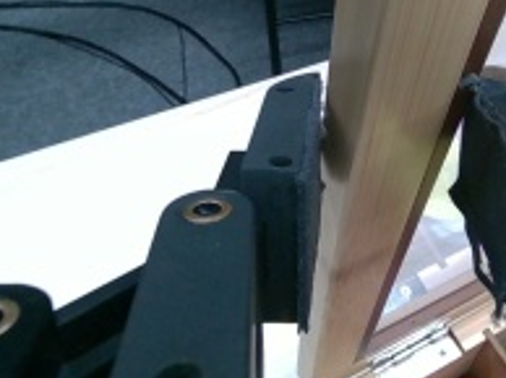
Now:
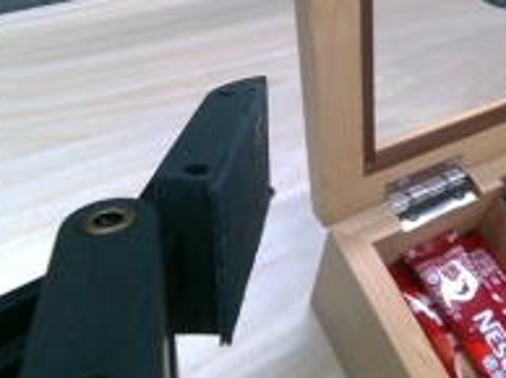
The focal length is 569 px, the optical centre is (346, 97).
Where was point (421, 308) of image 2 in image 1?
out of view
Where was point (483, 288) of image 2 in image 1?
out of view
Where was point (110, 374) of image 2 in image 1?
on the gripper
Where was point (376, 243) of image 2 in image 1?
out of view
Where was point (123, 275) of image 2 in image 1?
on the gripper
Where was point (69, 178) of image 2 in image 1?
hidden
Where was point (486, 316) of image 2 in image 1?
out of view
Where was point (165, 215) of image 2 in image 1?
on the gripper
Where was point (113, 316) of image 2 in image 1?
on the gripper
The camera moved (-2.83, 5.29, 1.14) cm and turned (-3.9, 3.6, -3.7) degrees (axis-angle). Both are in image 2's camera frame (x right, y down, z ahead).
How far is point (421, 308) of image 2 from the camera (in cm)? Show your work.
Match in image 1: out of view, so can't triangulate
Estimated depth ≈ 22.9 cm
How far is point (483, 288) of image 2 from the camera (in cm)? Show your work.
Match in image 1: out of view, so can't triangulate
Estimated depth ≈ 22.8 cm
